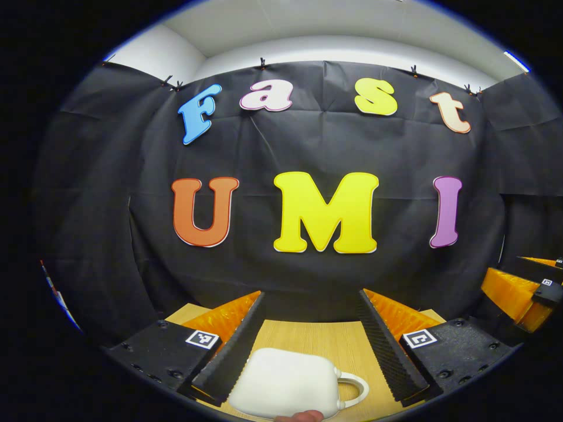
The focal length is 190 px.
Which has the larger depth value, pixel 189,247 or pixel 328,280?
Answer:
pixel 189,247
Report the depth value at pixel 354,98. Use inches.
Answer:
approx. 20.5 in
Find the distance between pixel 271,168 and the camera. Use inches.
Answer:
approx. 22.6 in
